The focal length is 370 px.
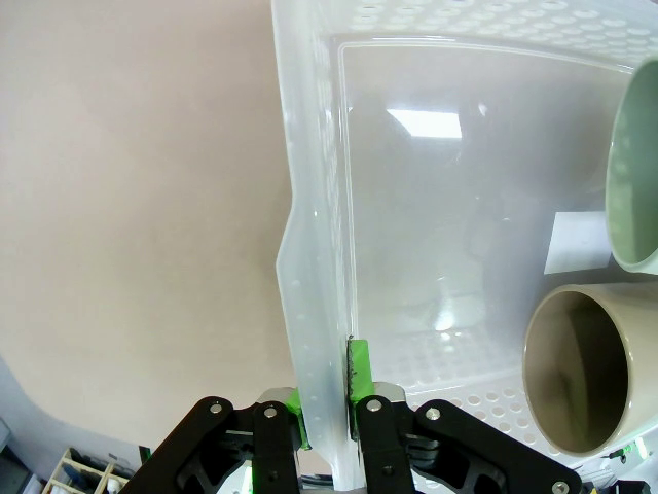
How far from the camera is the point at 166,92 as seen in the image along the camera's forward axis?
0.536 feet

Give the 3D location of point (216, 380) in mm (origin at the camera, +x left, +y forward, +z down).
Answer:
(83, 256, 95)

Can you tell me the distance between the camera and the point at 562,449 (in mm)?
153

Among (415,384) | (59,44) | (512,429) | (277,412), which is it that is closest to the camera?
(277,412)

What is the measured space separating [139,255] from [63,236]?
0.065 meters

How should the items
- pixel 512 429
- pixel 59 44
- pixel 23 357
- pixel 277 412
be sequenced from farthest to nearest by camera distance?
1. pixel 23 357
2. pixel 512 429
3. pixel 59 44
4. pixel 277 412

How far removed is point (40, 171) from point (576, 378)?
36.2cm

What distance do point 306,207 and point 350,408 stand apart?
0.066m

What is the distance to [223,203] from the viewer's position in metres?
0.191

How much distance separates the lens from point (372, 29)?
0.464 feet

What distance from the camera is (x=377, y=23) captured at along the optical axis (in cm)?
13.6

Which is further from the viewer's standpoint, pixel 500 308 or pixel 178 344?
pixel 178 344

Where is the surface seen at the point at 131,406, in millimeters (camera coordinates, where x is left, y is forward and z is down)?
(181, 288, 141)

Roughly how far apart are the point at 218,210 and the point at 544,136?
0.580 ft

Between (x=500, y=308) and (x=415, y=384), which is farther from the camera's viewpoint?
(x=415, y=384)

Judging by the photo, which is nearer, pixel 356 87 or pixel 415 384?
pixel 356 87

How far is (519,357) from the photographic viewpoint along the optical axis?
229 millimetres

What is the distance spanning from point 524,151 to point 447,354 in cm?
13.4

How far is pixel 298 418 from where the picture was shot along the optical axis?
0.106m

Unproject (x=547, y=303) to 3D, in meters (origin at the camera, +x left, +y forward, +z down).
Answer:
(-0.129, 0.193, 0.030)

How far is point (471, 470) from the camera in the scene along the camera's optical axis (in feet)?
0.274

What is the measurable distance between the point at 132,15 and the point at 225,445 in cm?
19.6

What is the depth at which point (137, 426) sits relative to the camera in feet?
1.000
